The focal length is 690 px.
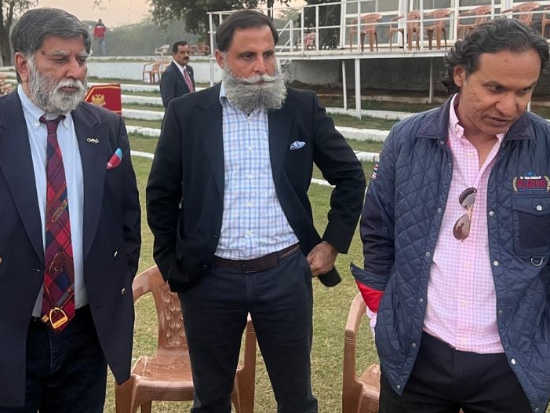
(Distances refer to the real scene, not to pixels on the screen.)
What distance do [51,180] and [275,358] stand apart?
3.66 feet

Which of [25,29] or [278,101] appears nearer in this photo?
[25,29]

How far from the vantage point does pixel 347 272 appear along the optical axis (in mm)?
5841

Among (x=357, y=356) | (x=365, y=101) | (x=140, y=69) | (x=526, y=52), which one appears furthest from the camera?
(x=140, y=69)

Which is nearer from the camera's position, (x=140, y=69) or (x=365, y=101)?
(x=365, y=101)

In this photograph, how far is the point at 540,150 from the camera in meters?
1.94

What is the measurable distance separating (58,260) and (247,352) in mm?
1168

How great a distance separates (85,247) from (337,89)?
15.1 meters

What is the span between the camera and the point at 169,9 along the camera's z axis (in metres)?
26.1

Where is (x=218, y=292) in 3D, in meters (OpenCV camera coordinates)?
(-0.21, 0.32, 2.60)

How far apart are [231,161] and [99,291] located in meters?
0.72

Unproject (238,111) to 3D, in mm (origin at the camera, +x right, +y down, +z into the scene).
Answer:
(-144, -371, 2677)

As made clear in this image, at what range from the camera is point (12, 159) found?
205 centimetres

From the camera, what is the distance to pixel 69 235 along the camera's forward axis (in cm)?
216

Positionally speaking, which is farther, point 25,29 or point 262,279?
point 262,279

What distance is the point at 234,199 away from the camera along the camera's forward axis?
2.59 metres

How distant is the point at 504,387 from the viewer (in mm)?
1976

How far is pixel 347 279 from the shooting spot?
5.63 m

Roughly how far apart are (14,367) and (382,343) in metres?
1.12

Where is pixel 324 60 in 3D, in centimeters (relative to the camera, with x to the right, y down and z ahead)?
(123, -364, 1728)

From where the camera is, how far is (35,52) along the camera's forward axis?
2.12m

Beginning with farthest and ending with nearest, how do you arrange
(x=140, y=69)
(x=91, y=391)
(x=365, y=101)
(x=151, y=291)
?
(x=140, y=69), (x=365, y=101), (x=151, y=291), (x=91, y=391)

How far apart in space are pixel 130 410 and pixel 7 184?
1327mm
